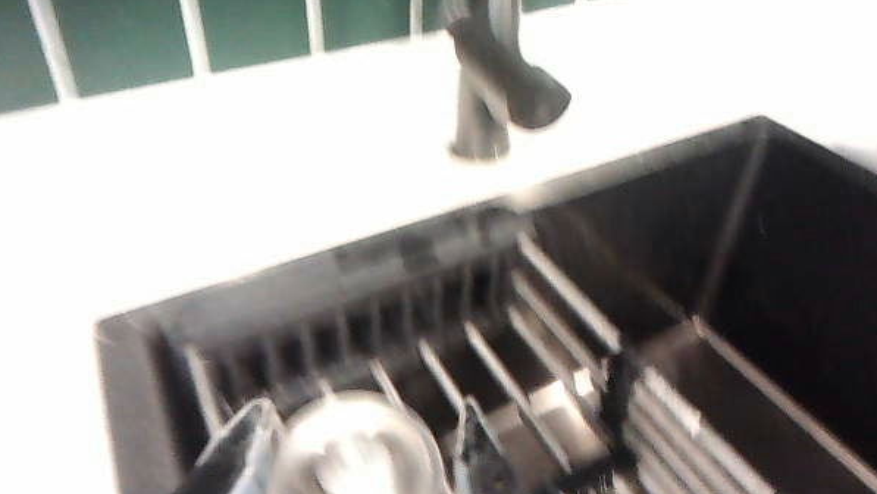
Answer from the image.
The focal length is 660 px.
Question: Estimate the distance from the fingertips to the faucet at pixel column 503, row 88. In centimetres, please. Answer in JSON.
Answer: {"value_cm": 28.8}

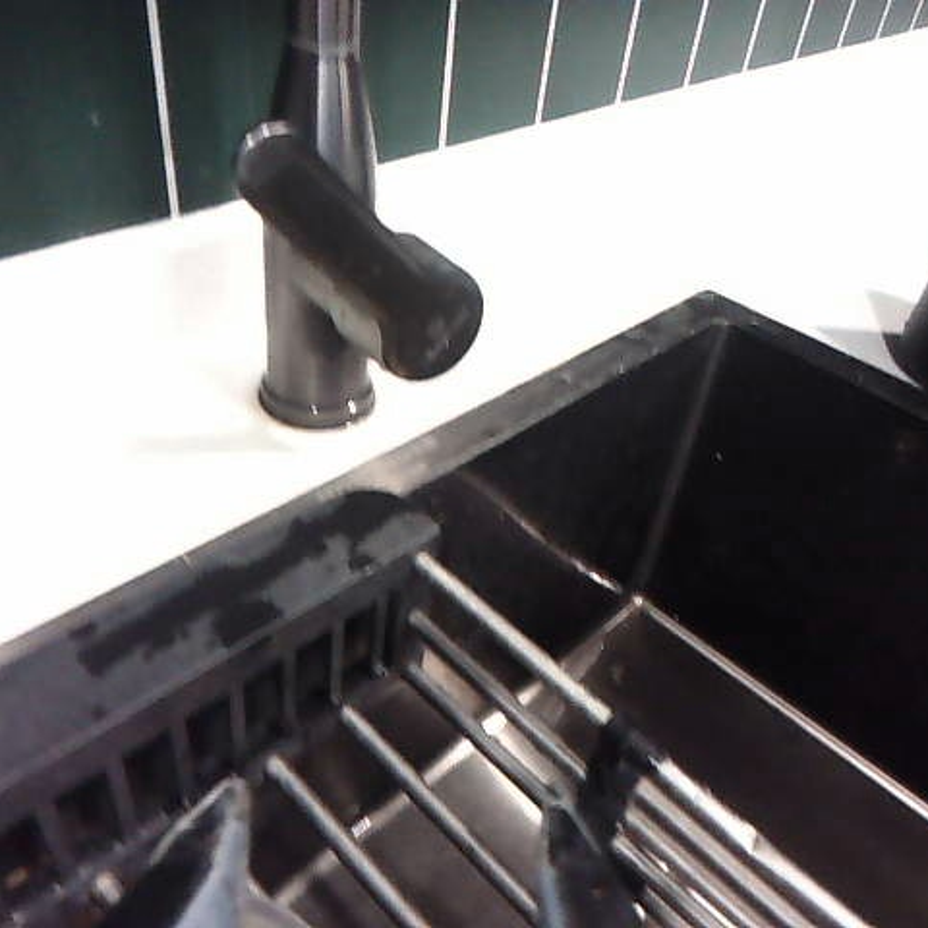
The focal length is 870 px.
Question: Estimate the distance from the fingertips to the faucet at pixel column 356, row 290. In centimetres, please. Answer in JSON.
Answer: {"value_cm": 19.0}

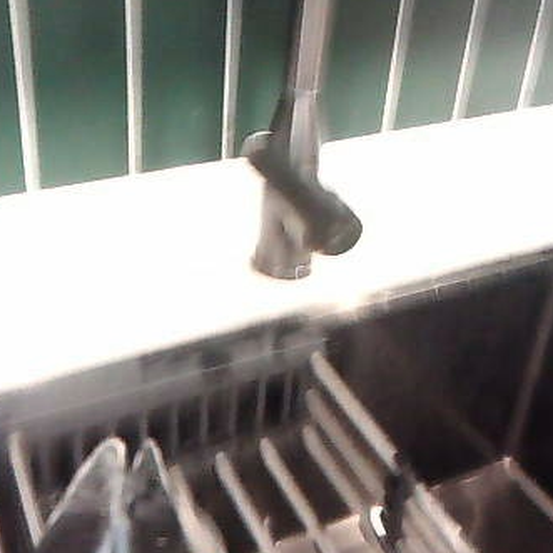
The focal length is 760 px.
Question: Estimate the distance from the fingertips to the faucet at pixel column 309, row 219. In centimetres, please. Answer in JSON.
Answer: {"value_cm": 38.3}

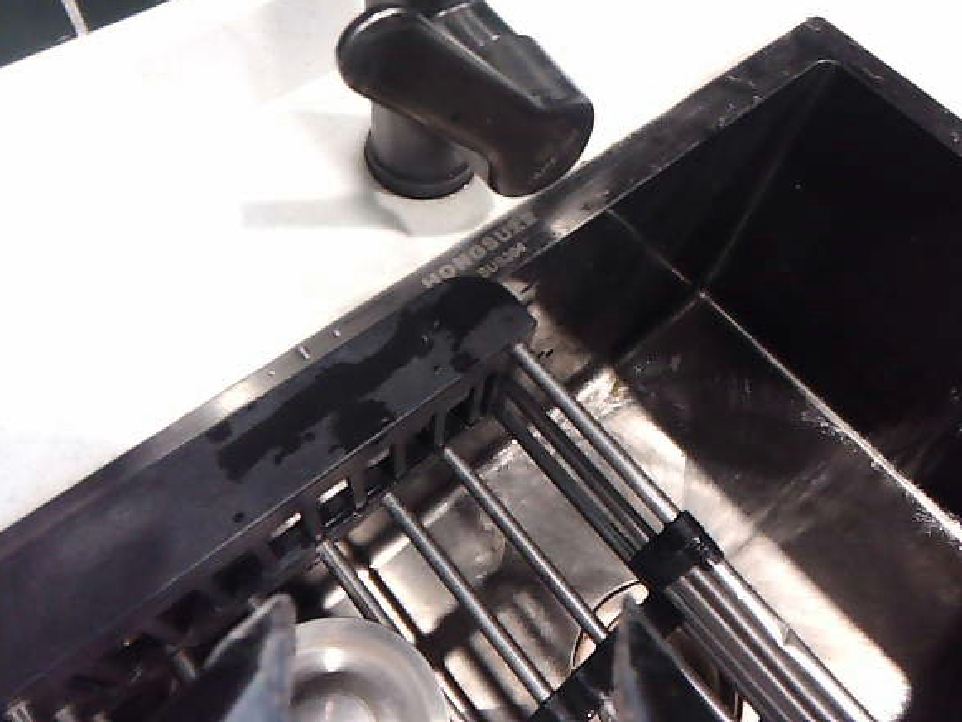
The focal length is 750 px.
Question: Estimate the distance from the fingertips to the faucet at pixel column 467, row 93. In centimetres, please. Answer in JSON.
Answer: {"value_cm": 14.0}

